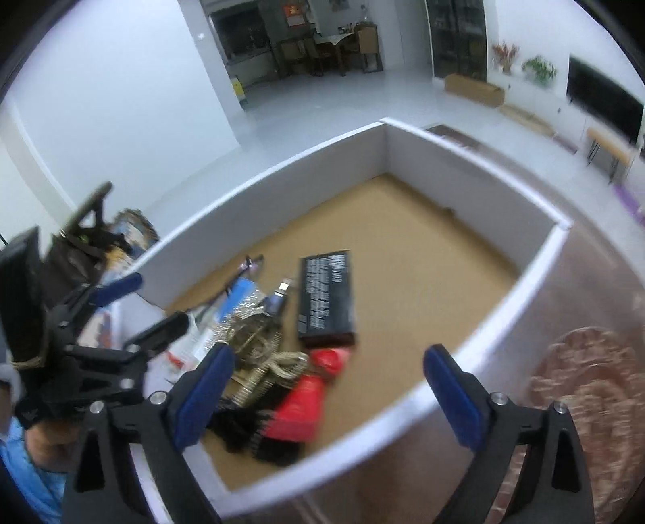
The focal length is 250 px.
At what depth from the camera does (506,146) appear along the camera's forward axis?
1352mm

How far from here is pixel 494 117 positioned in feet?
5.254

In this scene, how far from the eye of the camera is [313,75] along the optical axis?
3.200 m

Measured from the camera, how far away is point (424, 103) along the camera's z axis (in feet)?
6.237

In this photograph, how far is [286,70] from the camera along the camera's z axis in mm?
3345

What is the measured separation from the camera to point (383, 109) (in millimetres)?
1936

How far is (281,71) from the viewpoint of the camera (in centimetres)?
333.3

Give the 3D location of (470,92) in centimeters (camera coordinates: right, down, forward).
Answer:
(148.1, -192.7, 176.8)

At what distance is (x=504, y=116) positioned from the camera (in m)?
1.607

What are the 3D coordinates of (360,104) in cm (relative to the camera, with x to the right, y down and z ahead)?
(29.8, -170.8, 205.4)

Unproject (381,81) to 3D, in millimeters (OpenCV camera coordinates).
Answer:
(666, -2556, 2496)

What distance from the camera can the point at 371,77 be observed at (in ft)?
8.696
